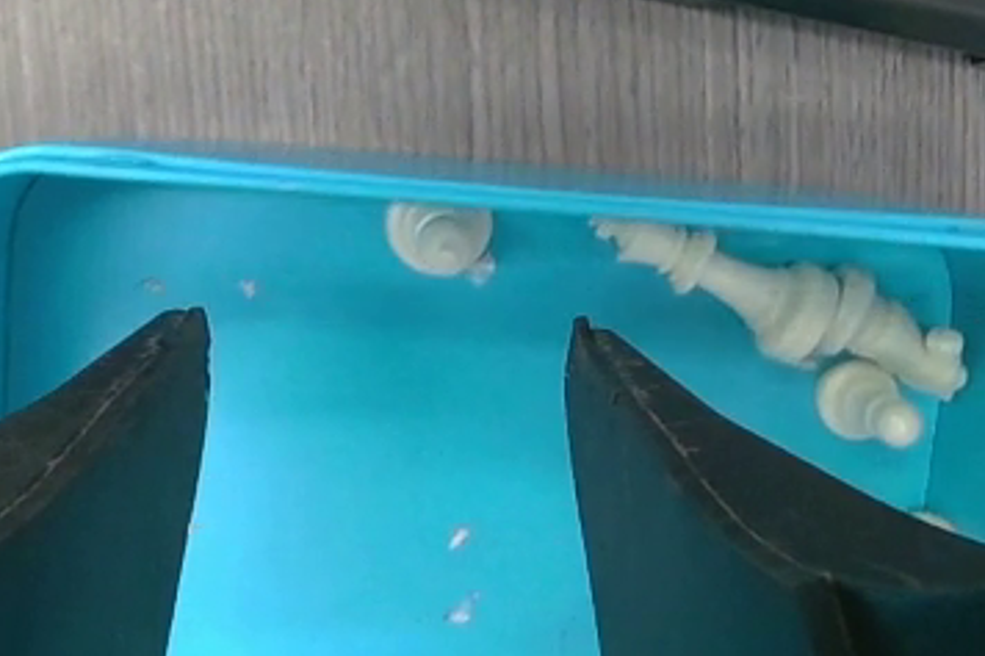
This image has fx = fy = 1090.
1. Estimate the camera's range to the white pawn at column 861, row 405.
about 20.7 cm
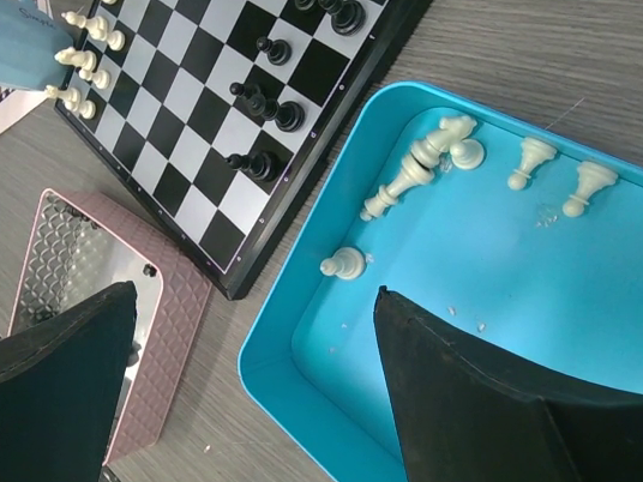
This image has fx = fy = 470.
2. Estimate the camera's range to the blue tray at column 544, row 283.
about 22.5 cm
